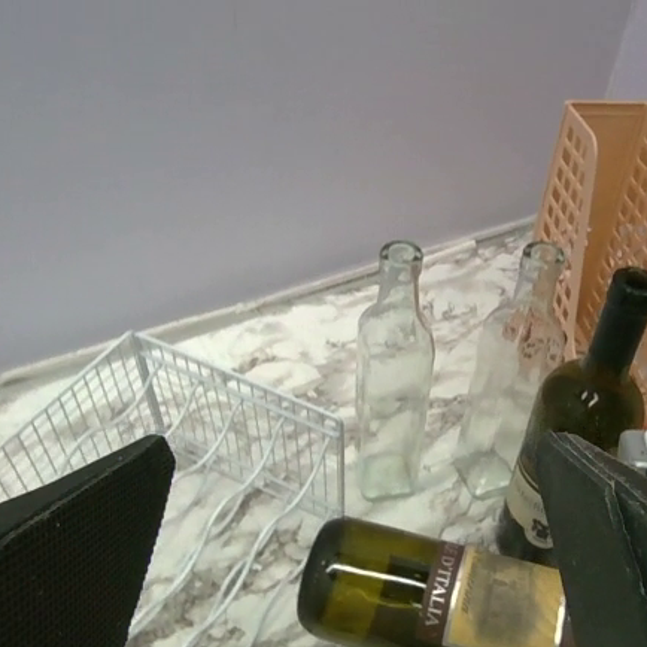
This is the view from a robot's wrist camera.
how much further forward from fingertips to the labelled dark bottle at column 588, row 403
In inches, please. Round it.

7 in

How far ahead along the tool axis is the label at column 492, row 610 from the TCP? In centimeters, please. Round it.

4 cm

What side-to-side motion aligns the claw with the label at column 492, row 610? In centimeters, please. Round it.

right 6 cm

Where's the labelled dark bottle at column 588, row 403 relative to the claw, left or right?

right

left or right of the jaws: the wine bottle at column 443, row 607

right

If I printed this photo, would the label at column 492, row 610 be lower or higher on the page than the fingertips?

lower

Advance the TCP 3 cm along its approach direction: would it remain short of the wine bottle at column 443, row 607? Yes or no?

yes

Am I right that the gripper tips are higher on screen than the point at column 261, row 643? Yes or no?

yes

